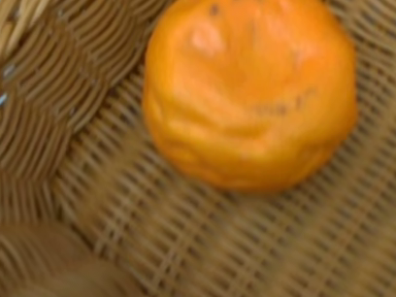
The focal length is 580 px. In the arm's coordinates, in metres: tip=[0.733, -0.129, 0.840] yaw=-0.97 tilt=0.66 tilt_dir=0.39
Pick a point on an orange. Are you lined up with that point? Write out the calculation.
Orange: at (250, 83)
Spot straight below the gripper: (161, 286)
Error right in the picture ≈ 0.020 m
Error up in the picture ≈ 0.055 m
Picture right, in the arm's axes = (cos(yaw), sin(yaw)) = (cos(-0.97), sin(-0.97)) = (0.565, -0.825)
Picture up, in the arm's axes = (-sin(yaw), cos(yaw)) = (0.825, 0.565)
Move = error right · picture right + error up · picture up = 0.020 · (0.565, -0.825) + 0.055 · (0.825, 0.565) = (0.057, 0.015) m
Target = tip + move = (0.733, -0.129) + (0.057, 0.015) = (0.790, -0.114) m
Distance to move = √(0.057² + 0.015²) = 0.059 m
Lined up (within 0.02 m)? 0.059 ≥ 0.02, so no
